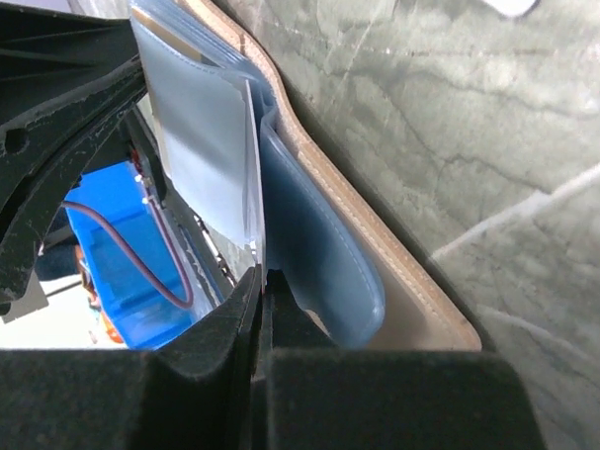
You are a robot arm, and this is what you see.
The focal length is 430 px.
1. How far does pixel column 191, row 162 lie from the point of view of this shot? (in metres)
0.174 metres
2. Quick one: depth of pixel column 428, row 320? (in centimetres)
8.9 centimetres
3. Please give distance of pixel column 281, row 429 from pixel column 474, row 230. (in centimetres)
5.6 centimetres
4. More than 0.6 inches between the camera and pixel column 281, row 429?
yes
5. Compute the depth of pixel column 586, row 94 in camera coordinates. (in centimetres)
5.1 centimetres
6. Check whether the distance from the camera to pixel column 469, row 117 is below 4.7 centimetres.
no
